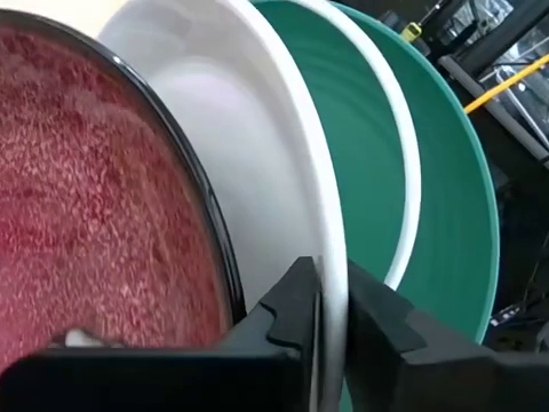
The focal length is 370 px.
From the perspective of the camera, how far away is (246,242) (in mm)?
135

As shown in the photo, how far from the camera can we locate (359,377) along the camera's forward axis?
0.075 meters

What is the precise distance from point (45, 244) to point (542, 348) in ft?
1.314

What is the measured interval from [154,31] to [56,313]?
11.6 centimetres

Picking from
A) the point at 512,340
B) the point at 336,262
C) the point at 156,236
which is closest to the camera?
the point at 336,262

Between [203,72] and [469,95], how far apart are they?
0.633 m

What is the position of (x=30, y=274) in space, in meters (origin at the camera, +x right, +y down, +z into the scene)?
(-0.094, 0.026, 0.142)

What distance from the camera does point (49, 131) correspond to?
13.6cm

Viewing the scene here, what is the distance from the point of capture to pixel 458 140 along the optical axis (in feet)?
0.493

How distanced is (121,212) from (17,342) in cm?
6.9

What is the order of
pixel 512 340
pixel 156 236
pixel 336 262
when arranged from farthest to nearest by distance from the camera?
pixel 512 340, pixel 156 236, pixel 336 262

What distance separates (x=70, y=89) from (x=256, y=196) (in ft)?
0.244

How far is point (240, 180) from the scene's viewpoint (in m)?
0.136

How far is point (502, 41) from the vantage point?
0.650m

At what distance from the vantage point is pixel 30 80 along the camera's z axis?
133 millimetres

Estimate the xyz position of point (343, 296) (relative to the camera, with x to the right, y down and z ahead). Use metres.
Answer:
(0.015, 0.020, 0.082)

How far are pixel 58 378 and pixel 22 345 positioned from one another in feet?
0.440

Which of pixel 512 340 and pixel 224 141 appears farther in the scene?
pixel 512 340

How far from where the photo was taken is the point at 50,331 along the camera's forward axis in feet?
0.453

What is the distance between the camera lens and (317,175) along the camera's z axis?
0.281 ft

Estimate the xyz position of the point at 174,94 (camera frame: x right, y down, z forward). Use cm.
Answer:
(-4.2, -4.6, 15.4)

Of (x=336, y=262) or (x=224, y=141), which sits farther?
(x=224, y=141)
